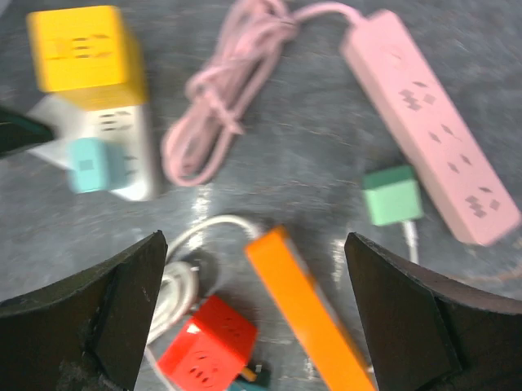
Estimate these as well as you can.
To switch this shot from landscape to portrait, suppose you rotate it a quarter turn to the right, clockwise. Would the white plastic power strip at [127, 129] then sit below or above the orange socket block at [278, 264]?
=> above
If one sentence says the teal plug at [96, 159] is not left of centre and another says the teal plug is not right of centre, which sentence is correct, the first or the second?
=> the second
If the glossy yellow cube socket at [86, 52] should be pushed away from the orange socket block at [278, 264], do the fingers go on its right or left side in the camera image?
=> right
